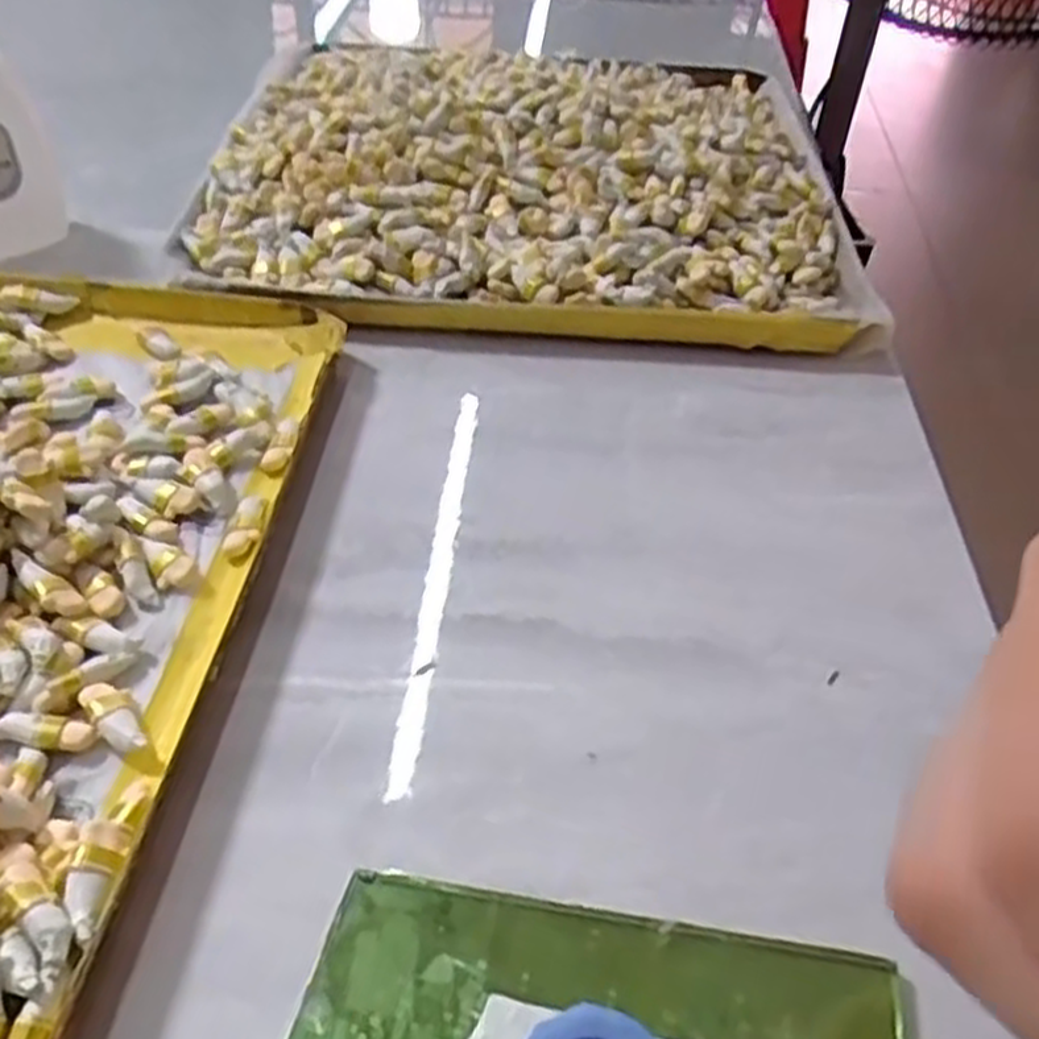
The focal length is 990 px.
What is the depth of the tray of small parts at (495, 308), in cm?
39.4
